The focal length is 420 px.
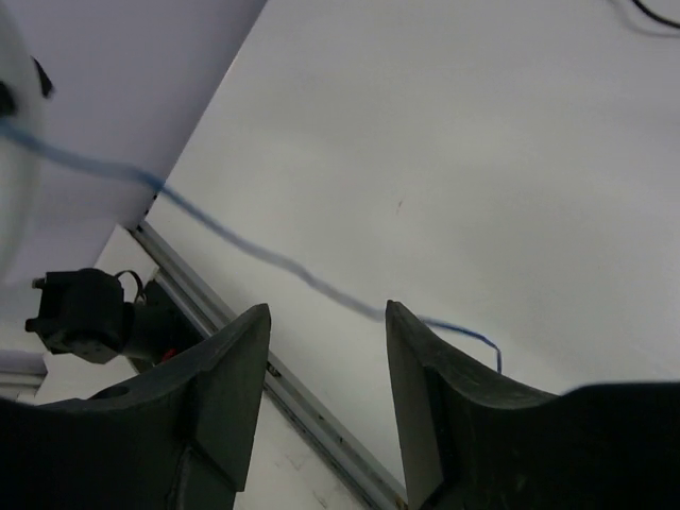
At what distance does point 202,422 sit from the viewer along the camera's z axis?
0.08 metres

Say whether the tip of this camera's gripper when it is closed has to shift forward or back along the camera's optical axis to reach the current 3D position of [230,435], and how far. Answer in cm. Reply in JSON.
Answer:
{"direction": "back", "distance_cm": 5.3}

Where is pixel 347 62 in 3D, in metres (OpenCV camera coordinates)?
(0.007, -0.231, 0.494)

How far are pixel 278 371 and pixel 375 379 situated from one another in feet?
0.36

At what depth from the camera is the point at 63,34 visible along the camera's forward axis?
571mm

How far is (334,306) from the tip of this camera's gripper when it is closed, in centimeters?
24.8

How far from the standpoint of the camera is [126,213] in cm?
72.1

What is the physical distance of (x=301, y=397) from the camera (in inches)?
15.17

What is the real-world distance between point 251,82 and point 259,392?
57.4 cm

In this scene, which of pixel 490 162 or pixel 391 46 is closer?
pixel 490 162

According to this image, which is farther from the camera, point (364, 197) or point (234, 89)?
point (234, 89)

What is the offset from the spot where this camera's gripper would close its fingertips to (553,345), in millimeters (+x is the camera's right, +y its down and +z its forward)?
(145, 39, 128)

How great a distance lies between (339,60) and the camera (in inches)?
19.86

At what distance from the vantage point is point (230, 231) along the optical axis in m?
0.53

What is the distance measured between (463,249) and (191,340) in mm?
340

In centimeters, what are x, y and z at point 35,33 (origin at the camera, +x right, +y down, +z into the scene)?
(-40.9, -29.9, 55.4)

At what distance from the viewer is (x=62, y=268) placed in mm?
691

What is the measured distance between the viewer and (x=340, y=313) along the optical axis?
388 mm

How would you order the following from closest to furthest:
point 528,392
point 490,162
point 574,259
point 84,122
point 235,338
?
1. point 528,392
2. point 235,338
3. point 574,259
4. point 490,162
5. point 84,122

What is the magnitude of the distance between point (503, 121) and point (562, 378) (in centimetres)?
20.9

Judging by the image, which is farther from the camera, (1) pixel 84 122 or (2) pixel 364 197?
(1) pixel 84 122

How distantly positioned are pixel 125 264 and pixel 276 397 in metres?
0.40

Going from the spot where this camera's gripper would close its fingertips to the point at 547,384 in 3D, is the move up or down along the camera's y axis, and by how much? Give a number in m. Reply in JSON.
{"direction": "down", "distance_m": 0.063}

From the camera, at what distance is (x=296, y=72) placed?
54.8 cm

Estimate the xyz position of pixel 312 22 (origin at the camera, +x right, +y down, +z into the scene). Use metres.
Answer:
(-0.039, -0.317, 0.562)

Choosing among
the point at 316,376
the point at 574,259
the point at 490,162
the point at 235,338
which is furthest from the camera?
the point at 316,376

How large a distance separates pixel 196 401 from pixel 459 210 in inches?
12.08
